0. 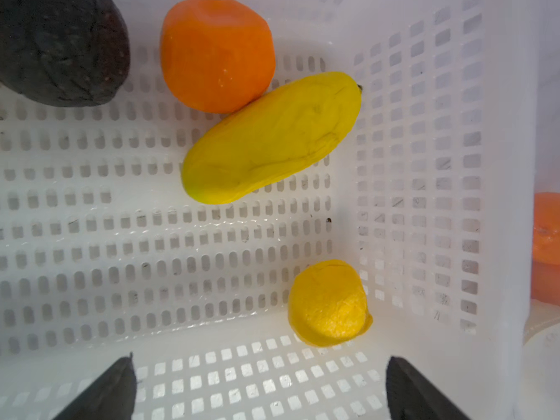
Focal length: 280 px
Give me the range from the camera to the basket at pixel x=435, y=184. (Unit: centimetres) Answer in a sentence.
Seen from the camera, the basket at pixel x=435, y=184 lies at a depth of 16.7 centimetres.
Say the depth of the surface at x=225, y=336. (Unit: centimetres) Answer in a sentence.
Measured from the camera, the surface at x=225, y=336 is 20.4 centimetres away.
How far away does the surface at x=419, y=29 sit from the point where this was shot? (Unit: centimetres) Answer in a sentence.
The distance from the camera to the surface at x=419, y=29 comes out to 16.1 centimetres.
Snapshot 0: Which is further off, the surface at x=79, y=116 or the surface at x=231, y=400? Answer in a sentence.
Between the surface at x=79, y=116 and the surface at x=231, y=400, the more distant from the lens is the surface at x=231, y=400.
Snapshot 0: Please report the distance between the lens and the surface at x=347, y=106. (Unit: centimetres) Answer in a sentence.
The scene depth at the surface at x=347, y=106 is 17.1 centimetres.
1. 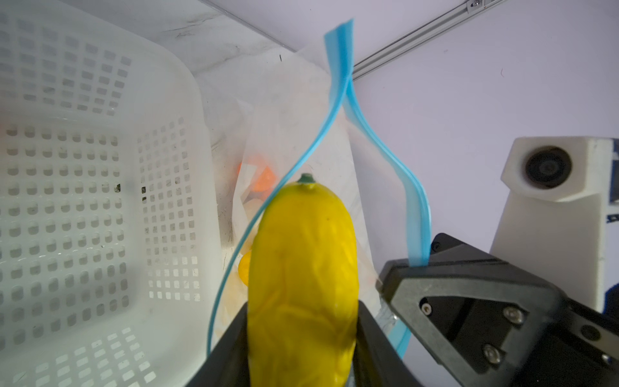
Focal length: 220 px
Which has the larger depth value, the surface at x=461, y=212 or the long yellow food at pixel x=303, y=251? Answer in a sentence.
Of the surface at x=461, y=212 and the long yellow food at pixel x=303, y=251, the one sitting further away is the surface at x=461, y=212.
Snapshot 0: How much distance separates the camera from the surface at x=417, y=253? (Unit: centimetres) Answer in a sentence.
The distance from the camera to the surface at x=417, y=253 comes out to 17.7 centimetres.
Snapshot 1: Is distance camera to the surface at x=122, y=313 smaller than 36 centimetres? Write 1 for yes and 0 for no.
1
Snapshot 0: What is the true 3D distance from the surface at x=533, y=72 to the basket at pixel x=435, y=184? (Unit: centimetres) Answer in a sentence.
The actual distance between the surface at x=533, y=72 and the basket at pixel x=435, y=184 is close to 6.2 centimetres.
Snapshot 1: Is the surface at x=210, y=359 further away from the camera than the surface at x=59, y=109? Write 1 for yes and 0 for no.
0
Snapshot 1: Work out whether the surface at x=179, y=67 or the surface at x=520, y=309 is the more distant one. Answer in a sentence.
From the camera's viewpoint, the farther of the surface at x=179, y=67 and the surface at x=520, y=309 is the surface at x=179, y=67.
